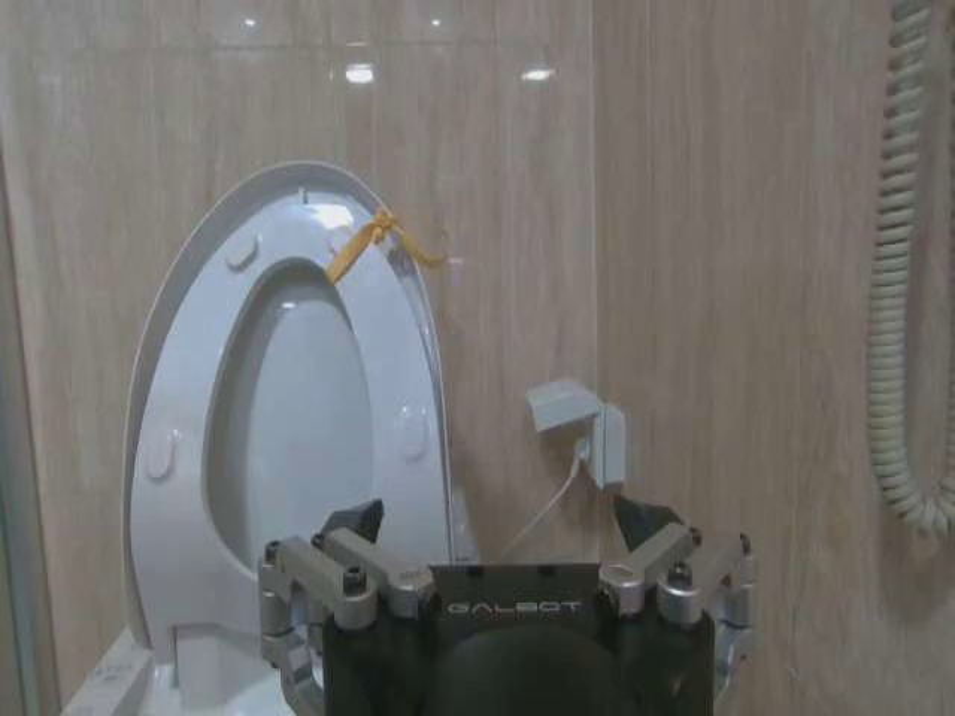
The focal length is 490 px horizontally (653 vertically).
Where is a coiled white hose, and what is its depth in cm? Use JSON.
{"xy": [927, 510], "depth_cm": 27.5}
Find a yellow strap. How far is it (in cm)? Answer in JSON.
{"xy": [376, 230], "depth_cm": 60.3}
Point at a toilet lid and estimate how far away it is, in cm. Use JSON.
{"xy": [287, 406], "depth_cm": 62.6}
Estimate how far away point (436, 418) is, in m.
0.57
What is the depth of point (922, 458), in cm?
28.2
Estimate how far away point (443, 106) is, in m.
0.88
